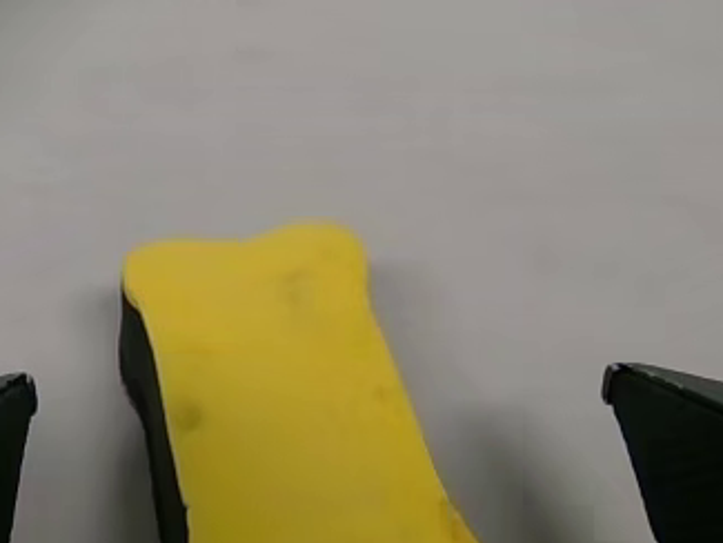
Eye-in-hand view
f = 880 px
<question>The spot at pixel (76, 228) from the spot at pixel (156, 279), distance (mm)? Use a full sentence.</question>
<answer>Taking depth into account, the spot at pixel (76, 228) and the spot at pixel (156, 279) are 35 mm apart.</answer>
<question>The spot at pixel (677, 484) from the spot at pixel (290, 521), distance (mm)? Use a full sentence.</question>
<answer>Taking depth into account, the spot at pixel (677, 484) and the spot at pixel (290, 521) are 39 mm apart.</answer>
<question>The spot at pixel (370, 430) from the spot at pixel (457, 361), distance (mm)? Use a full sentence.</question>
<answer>Taking depth into account, the spot at pixel (370, 430) and the spot at pixel (457, 361) are 31 mm apart.</answer>
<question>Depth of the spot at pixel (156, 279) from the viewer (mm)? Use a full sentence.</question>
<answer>The depth at the spot at pixel (156, 279) is 113 mm.</answer>
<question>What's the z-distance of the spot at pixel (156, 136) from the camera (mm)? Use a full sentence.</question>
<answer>The estimated depth of the spot at pixel (156, 136) from the camera is 159 mm.</answer>
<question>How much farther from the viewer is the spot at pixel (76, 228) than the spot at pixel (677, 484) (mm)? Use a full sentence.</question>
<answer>The depth offset of the spot at pixel (76, 228) relative to the spot at pixel (677, 484) is 49 mm.</answer>
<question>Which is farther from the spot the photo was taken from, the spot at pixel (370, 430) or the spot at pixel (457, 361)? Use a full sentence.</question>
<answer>Of the spot at pixel (370, 430) and the spot at pixel (457, 361), the more distant from the viewpoint is the spot at pixel (457, 361).</answer>
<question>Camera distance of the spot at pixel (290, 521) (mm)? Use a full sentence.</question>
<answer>From the look of it, the spot at pixel (290, 521) is 93 mm from the camera.</answer>
